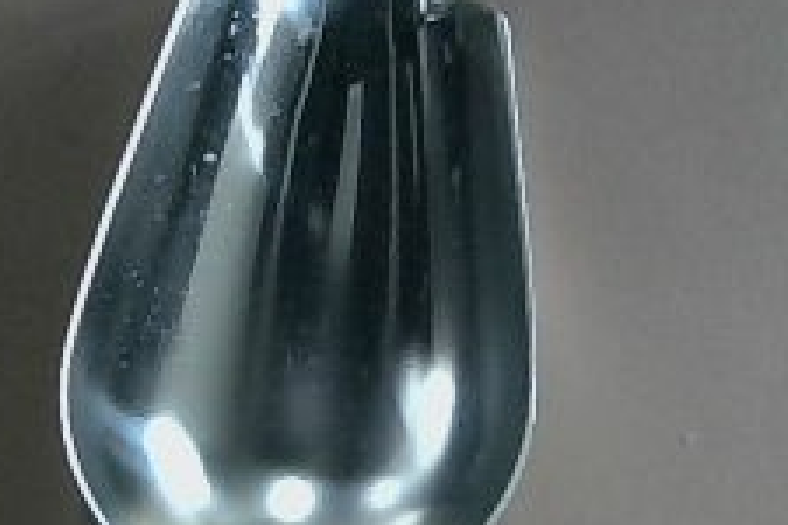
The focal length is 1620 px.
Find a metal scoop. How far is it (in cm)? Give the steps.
Position in the image: (295, 372)
Endpoints: (99, 521), (492, 521)
Span in the image = 492 - 99 = 393 px
True span ≈ 8.1 cm
Distance from the camera = focal length × true span / span in the image = 1620 × 8.1 / 393 = 33.4 cm
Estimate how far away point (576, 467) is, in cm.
37.9
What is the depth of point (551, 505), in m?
0.379
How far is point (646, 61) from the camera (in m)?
0.374
